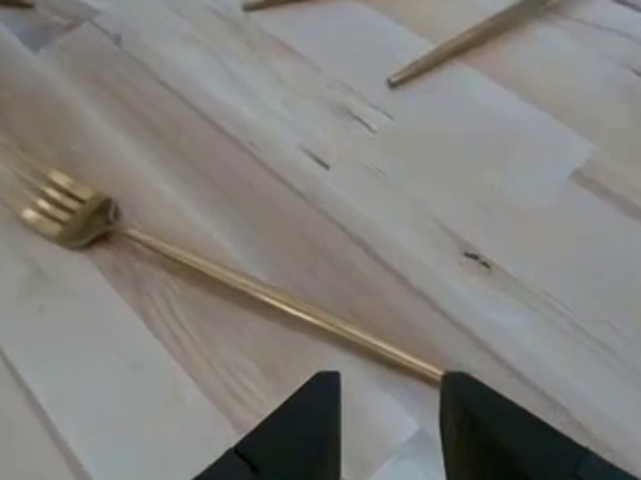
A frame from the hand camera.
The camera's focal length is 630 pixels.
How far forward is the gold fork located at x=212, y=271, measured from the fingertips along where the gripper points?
121 millimetres

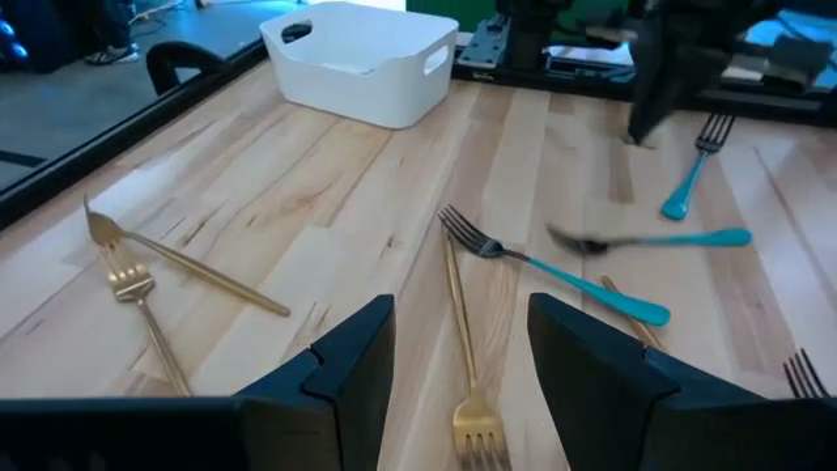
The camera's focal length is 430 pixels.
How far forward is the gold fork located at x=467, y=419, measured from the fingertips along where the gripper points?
89 millimetres

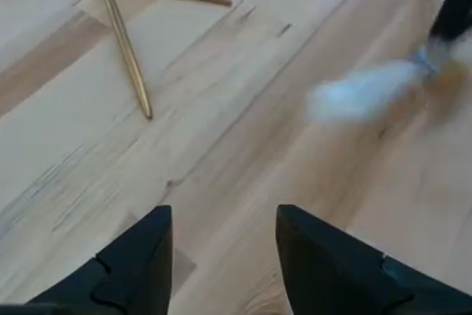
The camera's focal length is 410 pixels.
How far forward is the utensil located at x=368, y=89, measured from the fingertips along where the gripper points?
142 millimetres

